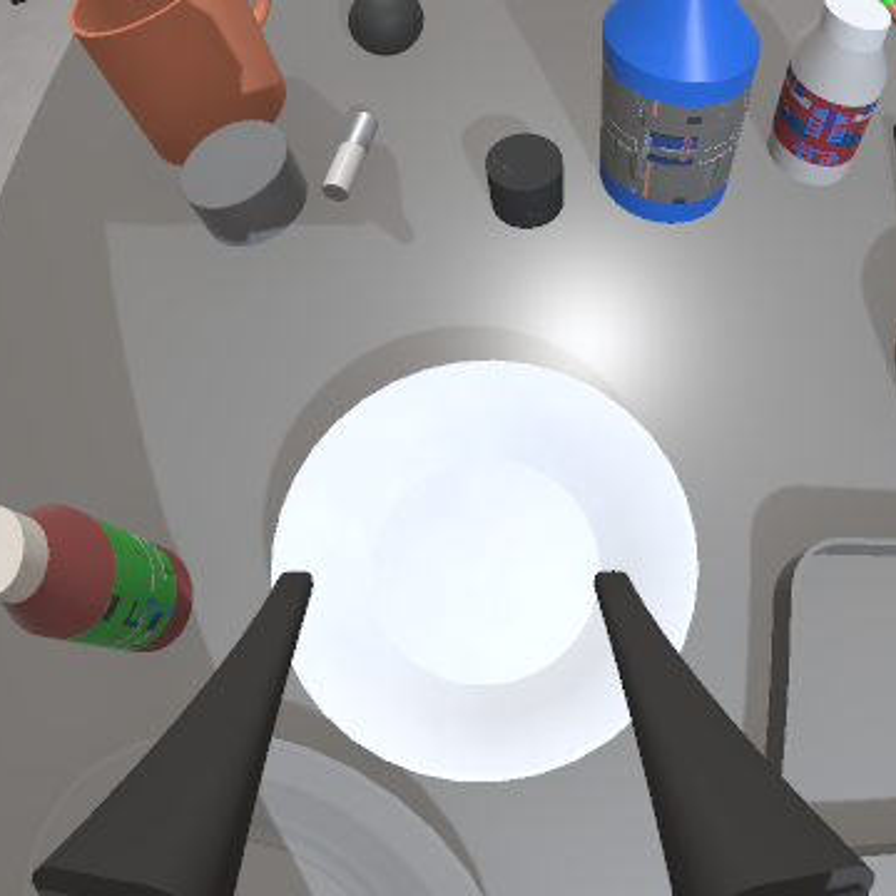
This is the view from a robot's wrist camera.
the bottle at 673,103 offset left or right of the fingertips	3.3 inches to the right.
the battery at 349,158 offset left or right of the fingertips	2.0 inches to the left.
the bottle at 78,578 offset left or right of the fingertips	4.9 inches to the left.
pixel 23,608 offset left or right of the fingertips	5.6 inches to the left.
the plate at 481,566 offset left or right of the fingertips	0.4 inches to the right.
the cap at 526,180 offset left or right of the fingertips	1.2 inches to the right.
